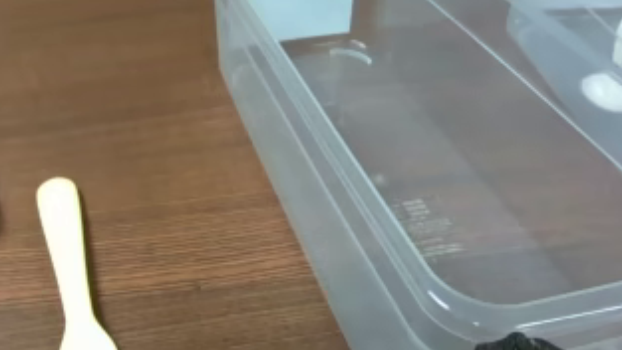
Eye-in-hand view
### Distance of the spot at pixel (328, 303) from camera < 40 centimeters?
yes

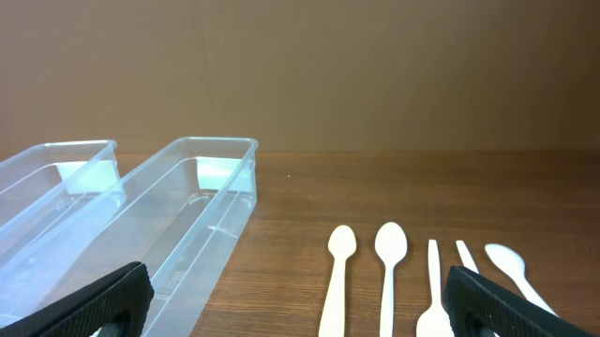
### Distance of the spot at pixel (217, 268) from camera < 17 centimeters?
no

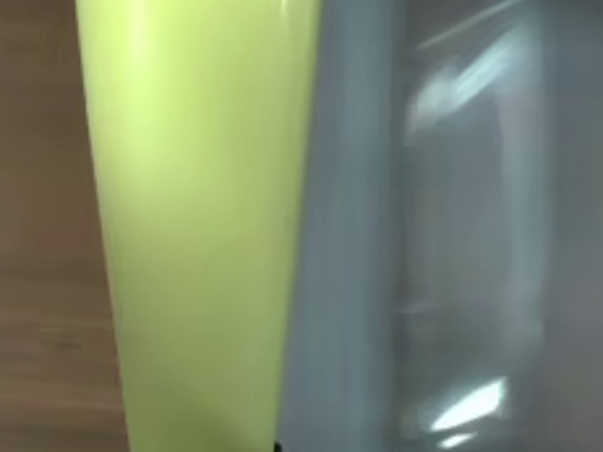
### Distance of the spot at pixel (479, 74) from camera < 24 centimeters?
no

